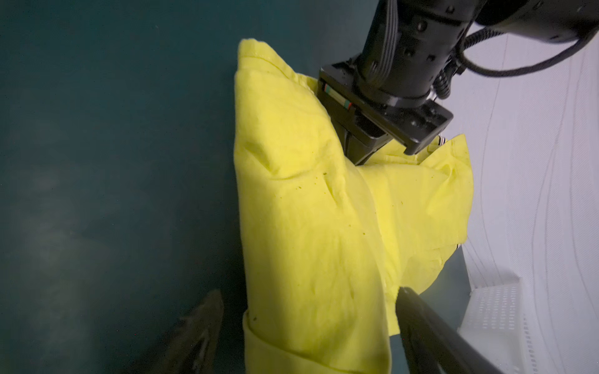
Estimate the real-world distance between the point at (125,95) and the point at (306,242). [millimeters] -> About 135 millimeters, straight-line.
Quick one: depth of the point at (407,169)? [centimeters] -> Depth: 29.1 centimeters.
